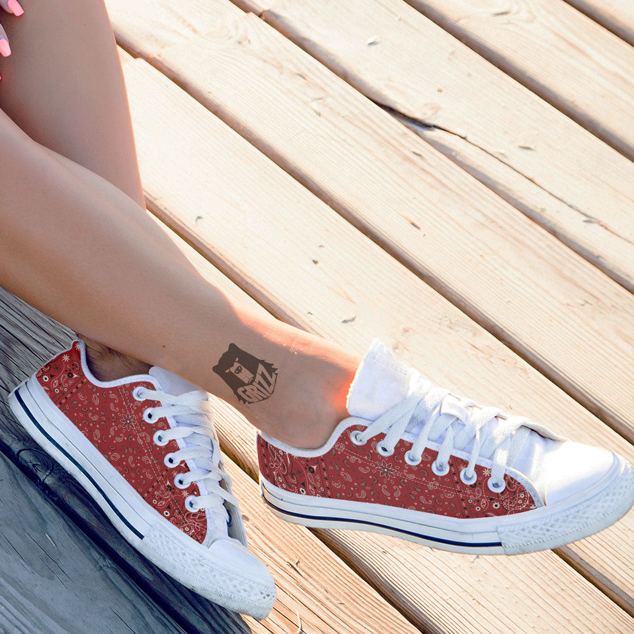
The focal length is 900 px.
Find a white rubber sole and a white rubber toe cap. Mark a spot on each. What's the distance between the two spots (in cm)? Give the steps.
White rubber sole: at (139, 513), depth ≈ 60.2 cm
White rubber toe cap: at (214, 570), depth ≈ 58.5 cm
Offset in the image plane ≈ 6.1 cm
Depth offset = 60.2 - 58.5 = 1.7 cm
Total distance = √(offset in the image plane² + depth offset²) = √(6.1² + 1.7²) = 6.3 cm
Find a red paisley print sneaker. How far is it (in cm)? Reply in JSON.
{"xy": [149, 472], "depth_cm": 61.1}
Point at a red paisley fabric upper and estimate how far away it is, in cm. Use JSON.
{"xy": [390, 478], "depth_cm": 60.9}
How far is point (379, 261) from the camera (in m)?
0.747
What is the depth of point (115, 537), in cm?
62.1
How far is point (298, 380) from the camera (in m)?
0.585
